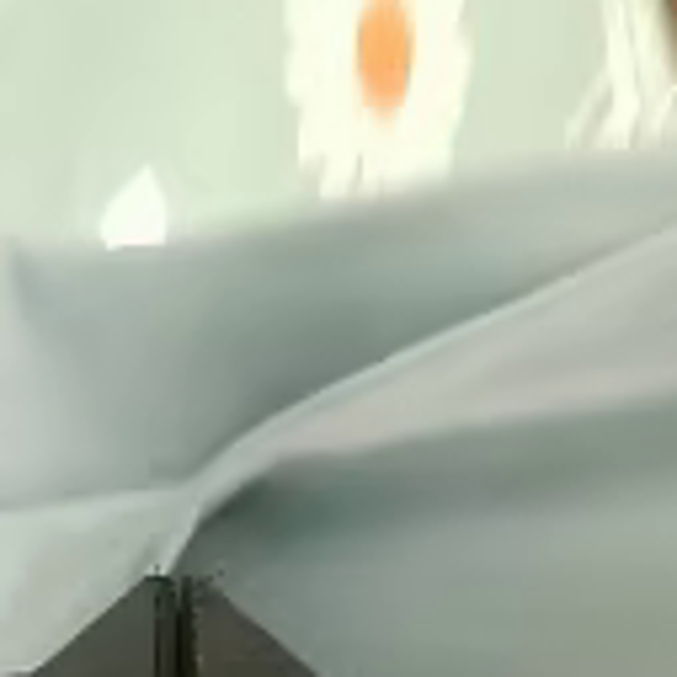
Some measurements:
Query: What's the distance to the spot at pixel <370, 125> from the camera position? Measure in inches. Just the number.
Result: 18.2
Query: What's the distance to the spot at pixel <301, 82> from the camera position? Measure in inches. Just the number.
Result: 16.9
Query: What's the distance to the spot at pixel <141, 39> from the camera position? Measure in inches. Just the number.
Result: 14.3
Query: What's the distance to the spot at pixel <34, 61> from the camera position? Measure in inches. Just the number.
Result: 13.0
